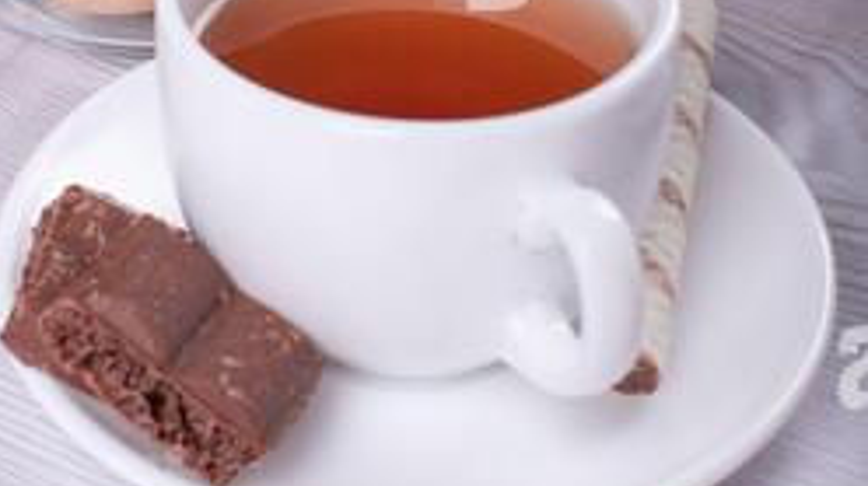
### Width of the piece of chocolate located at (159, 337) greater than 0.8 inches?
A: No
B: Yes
B: Yes

